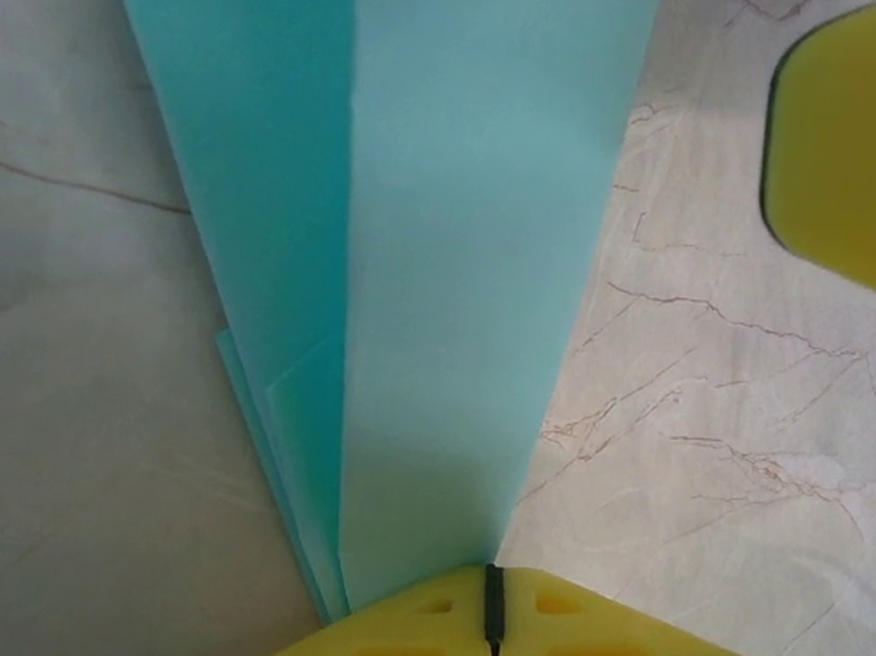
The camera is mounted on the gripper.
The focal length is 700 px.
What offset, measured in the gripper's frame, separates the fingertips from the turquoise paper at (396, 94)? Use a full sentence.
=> Move the gripper 1.0 centimetres to the left, 6.4 centimetres up and 0.7 centimetres forward.
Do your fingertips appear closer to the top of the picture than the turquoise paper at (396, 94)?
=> No.
